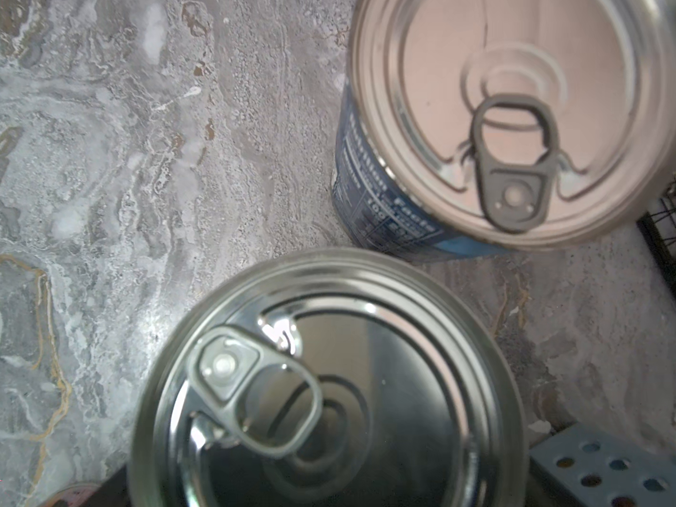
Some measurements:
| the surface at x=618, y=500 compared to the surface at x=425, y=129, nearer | the surface at x=425, y=129 |
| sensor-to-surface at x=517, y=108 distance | 8.1 cm |
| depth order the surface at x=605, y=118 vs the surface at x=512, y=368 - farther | the surface at x=512, y=368 |
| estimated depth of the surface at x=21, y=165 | 17.7 cm |
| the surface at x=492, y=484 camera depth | 7.0 cm |
